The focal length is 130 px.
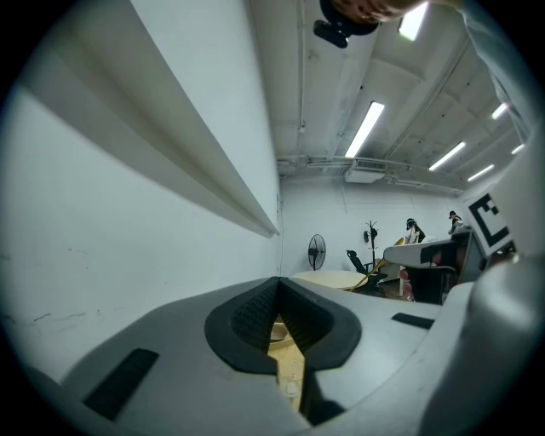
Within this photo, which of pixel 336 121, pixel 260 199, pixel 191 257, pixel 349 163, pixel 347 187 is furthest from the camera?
pixel 347 187

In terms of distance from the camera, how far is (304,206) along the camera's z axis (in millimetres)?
3286

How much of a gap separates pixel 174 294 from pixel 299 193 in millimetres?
3349

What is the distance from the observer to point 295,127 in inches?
72.74

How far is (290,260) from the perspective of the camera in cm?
298.9

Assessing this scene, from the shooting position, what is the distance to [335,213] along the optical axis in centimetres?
313.9

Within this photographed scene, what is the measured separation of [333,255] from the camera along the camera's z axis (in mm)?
2896

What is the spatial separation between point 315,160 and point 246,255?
2.72 meters

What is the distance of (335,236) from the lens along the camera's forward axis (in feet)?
9.84

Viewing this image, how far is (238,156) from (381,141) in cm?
337.9

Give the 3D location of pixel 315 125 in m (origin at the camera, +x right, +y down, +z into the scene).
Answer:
(0.735, -1.602, 1.915)

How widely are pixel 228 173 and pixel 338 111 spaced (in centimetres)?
219.8

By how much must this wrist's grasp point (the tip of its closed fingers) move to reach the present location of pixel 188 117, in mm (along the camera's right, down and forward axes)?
(-225, -310, 134)

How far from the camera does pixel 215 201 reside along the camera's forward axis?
0.63 m

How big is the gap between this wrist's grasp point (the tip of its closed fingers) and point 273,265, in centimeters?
268.8

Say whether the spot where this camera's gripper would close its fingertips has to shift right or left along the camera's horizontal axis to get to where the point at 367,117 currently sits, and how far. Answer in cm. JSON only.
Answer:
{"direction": "right", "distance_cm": 131.6}

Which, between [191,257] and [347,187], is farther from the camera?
[347,187]

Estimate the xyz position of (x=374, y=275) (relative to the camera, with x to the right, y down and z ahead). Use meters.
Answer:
(2.125, 1.240, 2.163)

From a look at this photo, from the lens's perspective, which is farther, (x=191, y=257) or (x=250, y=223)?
(x=250, y=223)

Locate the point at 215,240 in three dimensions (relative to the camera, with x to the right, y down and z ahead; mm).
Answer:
(-299, 123, 629)

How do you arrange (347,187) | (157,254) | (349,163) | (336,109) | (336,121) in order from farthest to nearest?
(347,187) > (349,163) > (336,121) > (336,109) > (157,254)

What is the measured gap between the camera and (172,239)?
0.35 metres

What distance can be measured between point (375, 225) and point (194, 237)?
154.04 inches

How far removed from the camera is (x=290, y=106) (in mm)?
1493

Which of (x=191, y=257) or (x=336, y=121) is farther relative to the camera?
(x=336, y=121)

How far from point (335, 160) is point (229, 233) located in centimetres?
309.2

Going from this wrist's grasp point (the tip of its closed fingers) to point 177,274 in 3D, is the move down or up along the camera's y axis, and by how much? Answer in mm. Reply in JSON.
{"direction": "down", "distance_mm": 144}
